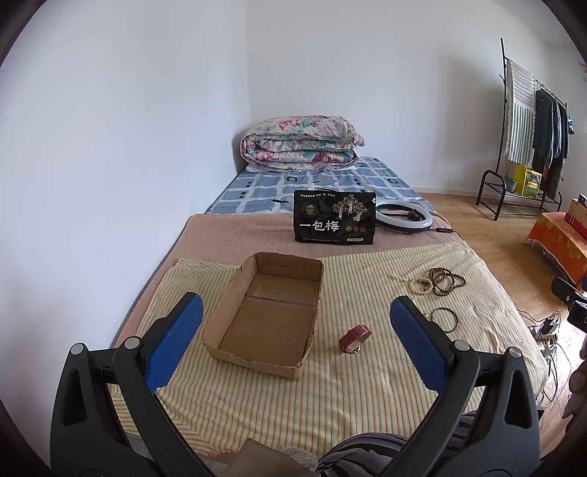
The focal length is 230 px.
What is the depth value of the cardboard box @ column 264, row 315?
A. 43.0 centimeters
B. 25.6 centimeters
A
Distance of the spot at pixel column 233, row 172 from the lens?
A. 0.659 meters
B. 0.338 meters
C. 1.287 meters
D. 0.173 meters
C
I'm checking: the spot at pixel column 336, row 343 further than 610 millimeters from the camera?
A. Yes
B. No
B
